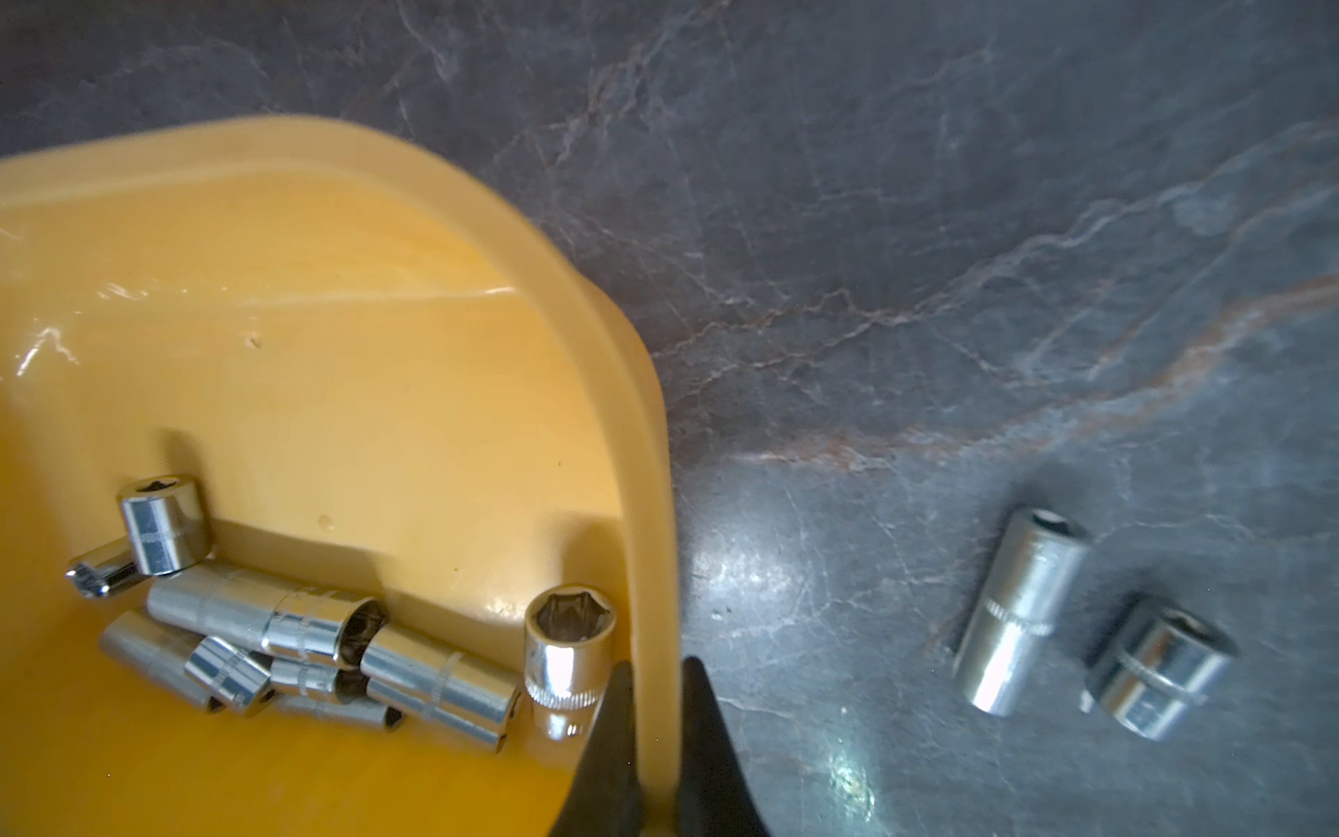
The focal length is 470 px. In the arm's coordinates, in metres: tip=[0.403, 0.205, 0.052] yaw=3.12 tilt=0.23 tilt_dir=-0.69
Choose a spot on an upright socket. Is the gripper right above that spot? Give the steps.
Upright socket: pixel (570, 656)
Spot straight below the gripper: (686, 554)
Error right in the picture ≈ -0.025 m
Error up in the picture ≈ -0.011 m
Picture right, in the arm's axes = (cos(yaw), sin(yaw)) = (cos(3.12), sin(3.12)) = (-1.000, 0.022)
Picture up, in the arm's axes = (-sin(yaw), cos(yaw)) = (-0.022, -1.000)
Move = error right * picture right + error up * picture up = -0.025 * (-1.000, 0.022) + (-0.011) * (-0.022, -1.000) = (0.025, 0.010) m
Goal = tip + move = (0.403, 0.205) + (0.025, 0.010) = (0.428, 0.215) m
Distance to move = sqrt(0.025^2 + 0.010^2) = 0.027 m
Lined up (within 0.02 m)? 0.027 >= 0.02, so no
